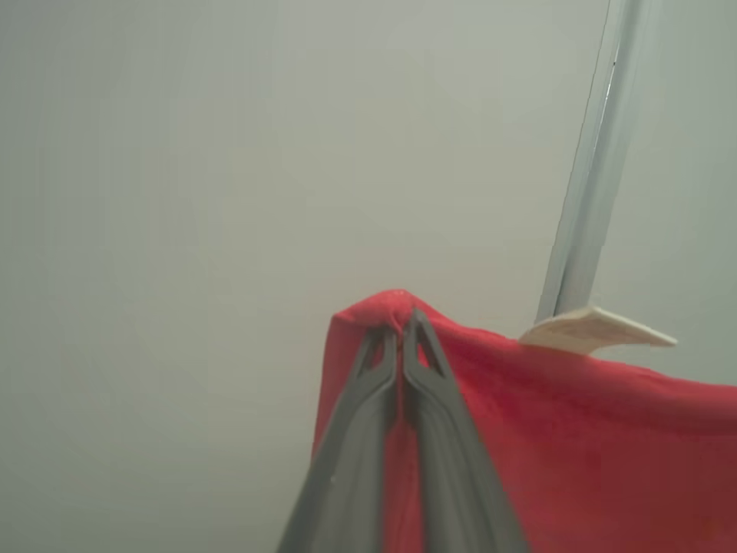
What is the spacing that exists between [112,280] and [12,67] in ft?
0.661

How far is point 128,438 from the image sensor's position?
407mm

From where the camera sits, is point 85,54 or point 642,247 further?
point 642,247

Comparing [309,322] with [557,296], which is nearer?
[309,322]

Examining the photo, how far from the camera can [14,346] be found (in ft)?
1.221

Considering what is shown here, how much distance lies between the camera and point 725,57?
44.0 cm

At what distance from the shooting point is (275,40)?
1.272 ft

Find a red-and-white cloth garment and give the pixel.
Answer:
[604, 430]

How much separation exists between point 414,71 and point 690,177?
1.314 ft

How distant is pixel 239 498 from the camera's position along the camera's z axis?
0.443 metres

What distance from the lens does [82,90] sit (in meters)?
0.359

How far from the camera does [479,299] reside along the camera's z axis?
485 mm

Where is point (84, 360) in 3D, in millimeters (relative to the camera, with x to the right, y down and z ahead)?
(-281, 84, 389)

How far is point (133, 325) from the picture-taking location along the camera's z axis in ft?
1.297

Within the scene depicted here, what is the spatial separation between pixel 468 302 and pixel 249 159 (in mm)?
307

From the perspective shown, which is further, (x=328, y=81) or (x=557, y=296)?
(x=557, y=296)

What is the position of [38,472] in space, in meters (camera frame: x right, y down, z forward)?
(-0.337, 0.201, 0.390)

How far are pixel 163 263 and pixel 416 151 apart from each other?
29.5 cm
